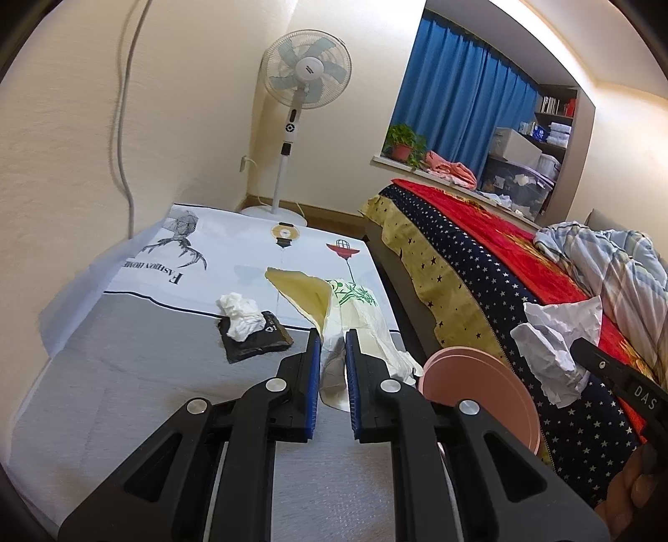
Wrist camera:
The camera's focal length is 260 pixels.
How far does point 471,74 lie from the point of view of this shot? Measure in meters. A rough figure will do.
It's 1.65 m away.
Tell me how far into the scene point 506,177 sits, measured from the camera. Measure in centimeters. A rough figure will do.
It's about 191 cm away.
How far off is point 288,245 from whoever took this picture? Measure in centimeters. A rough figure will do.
54 cm from the camera.
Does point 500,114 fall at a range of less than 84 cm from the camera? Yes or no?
No.
